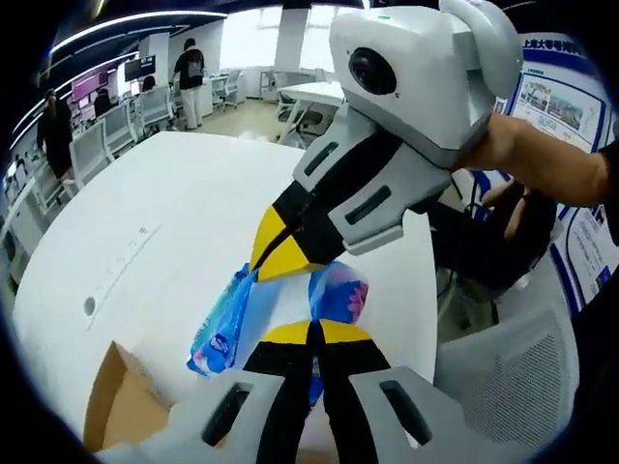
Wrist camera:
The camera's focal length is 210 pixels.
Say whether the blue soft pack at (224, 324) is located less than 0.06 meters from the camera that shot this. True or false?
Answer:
False
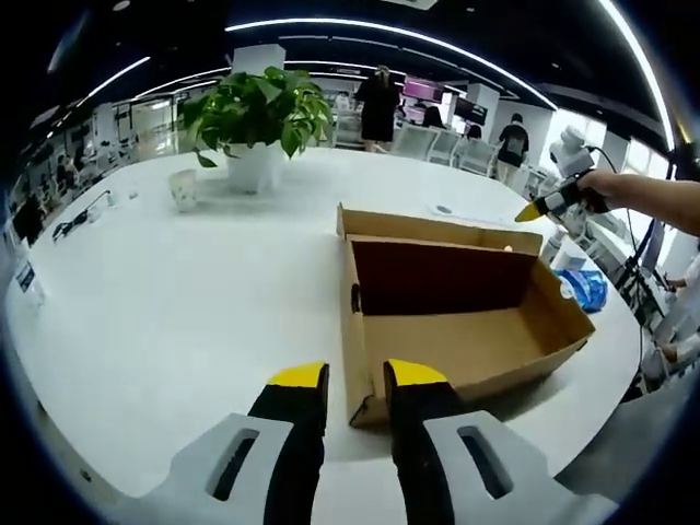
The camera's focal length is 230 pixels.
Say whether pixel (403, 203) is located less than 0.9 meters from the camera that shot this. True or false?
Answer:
True
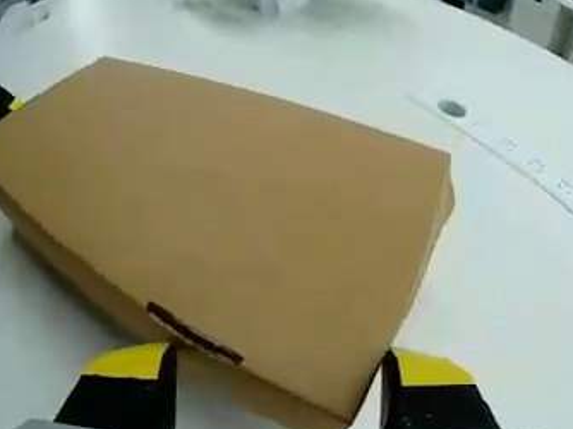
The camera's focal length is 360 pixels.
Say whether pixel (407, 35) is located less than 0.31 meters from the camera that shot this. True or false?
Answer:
False
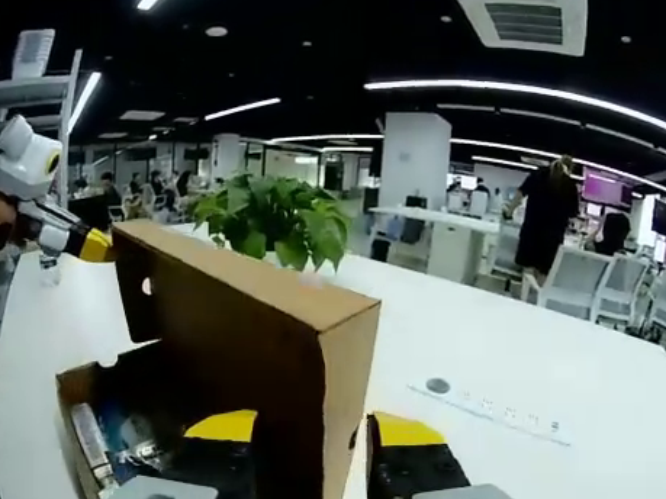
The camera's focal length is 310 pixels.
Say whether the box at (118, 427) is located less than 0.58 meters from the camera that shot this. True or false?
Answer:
True
